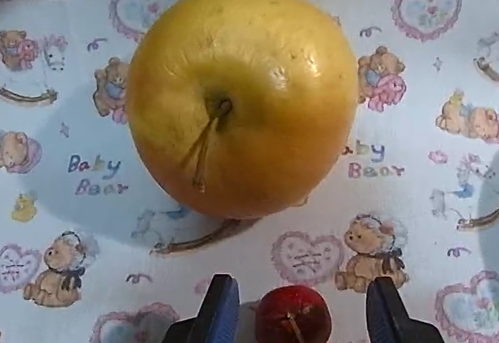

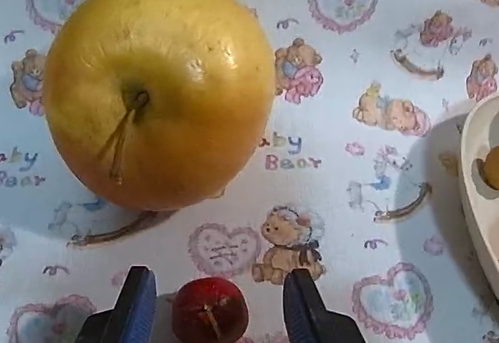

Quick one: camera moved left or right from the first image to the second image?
right

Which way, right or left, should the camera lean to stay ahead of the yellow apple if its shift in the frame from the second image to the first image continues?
right

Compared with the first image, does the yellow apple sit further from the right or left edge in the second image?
right

